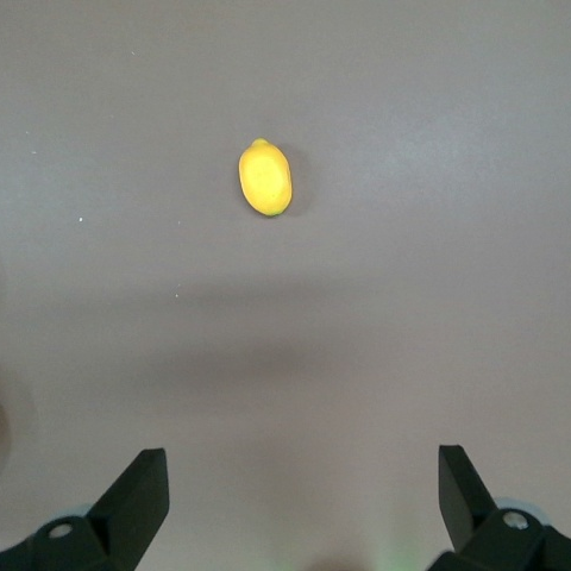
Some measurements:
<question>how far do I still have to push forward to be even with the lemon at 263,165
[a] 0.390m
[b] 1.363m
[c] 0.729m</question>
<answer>[a]</answer>
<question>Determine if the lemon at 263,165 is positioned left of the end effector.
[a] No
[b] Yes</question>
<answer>[b]</answer>
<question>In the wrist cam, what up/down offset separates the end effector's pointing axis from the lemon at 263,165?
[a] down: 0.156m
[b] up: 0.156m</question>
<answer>[b]</answer>
